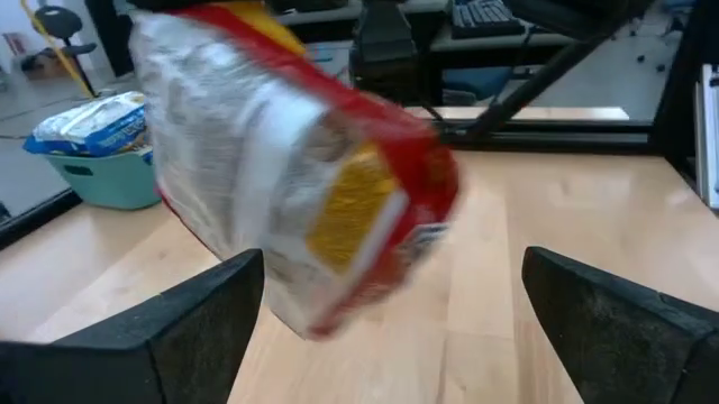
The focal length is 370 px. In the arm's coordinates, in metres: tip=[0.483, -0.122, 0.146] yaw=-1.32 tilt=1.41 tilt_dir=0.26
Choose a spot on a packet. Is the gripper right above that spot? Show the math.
Packet: at (281, 168)
Going straight down, the gripper lands at: (395, 269)
Offset right in the image ≈ -0.027 m
Offset up in the image ≈ -0.009 m, after correcting for the viewing angle (in raw pixels, the point is above the landing spot)
Image right, in the arm's axes = (cos(yaw), sin(yaw)) = (cos(-1.32), sin(-1.32)) = (0.248, -0.969)
Image up, in the arm's axes = (-sin(yaw), cos(yaw)) = (0.969, 0.248)
Move = offset right · image right + offset up · image up = -0.027 · (0.248, -0.969) + (-0.009) · (0.969, 0.248) = (-0.015, 0.024) m
Target = tip + move = (0.483, -0.122) + (-0.015, 0.024) = (0.468, -0.098) m
Length of the move = √((-0.015)² + 0.024²) = 0.028 m
Lined up (within 0.02 m)? 0.028 ≥ 0.02, so no
